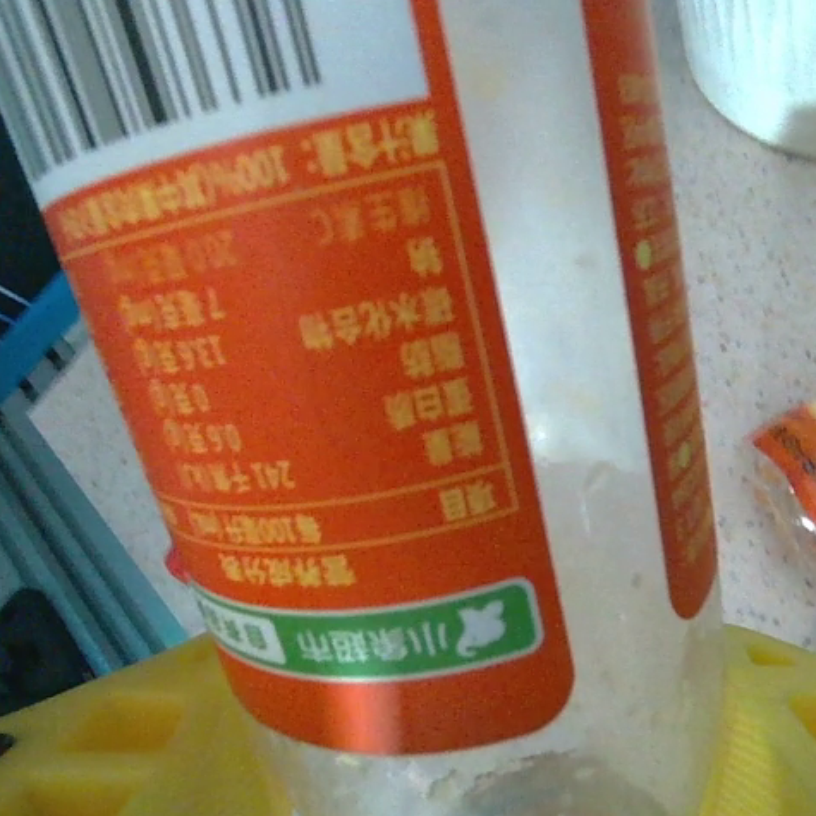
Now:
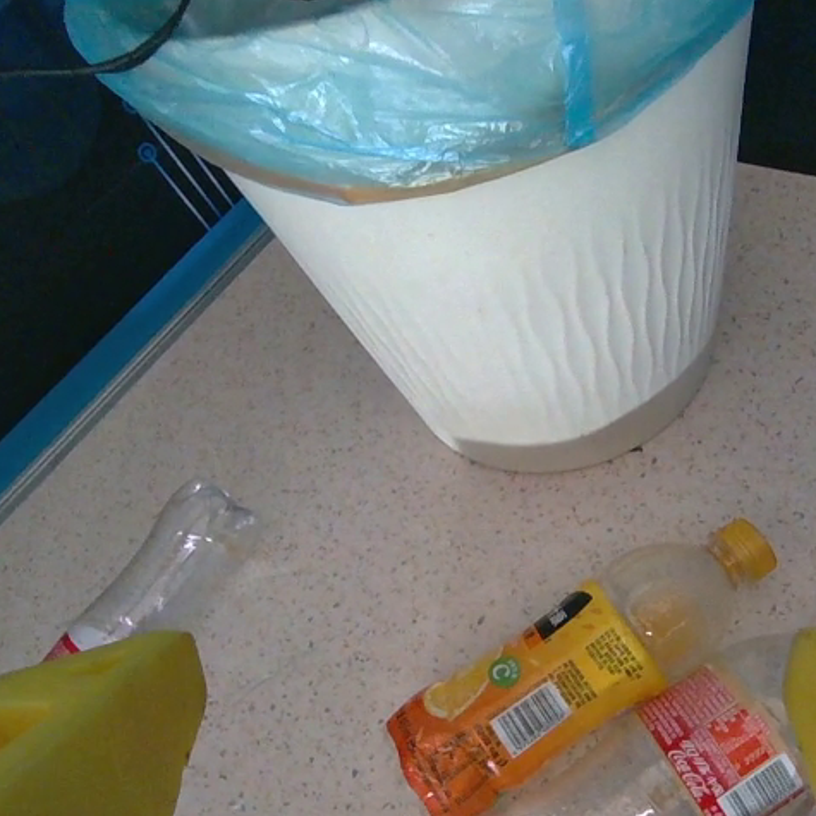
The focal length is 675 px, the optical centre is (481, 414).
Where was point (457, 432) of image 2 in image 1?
[807, 91]
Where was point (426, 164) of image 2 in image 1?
out of view
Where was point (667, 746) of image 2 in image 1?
out of view
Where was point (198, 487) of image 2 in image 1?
hidden
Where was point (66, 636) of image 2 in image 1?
hidden
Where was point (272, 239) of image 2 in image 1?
out of view
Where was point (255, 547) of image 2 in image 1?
hidden
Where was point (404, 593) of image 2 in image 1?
[706, 315]
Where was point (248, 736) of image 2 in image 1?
hidden
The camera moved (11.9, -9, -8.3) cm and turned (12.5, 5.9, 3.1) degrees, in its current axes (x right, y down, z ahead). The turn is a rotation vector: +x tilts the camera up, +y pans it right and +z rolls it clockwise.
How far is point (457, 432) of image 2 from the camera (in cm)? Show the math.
Same point in image 1: (807, 91)
Lens distortion: small
Corrected for the turn = (807, 91) rotated by (-12.5, -5.9, -3.1) degrees = (693, 253)
Shift in x = 693 - 457 = 236 px
Pixels from centre = 693 - 481 = 212 px
Depth = (focal length * move right - pixels from centre * move ahead) / shift = (675 * 11.9 - 212 * (-8.3)) / 236 = (8032.5 - (-1759.6)) / 236 = 9792.1 / 236 = 41.5 cm
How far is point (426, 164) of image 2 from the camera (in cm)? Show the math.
Same point in image 1: out of view, so can't triangulate
Estimated depth: about 20.5 cm
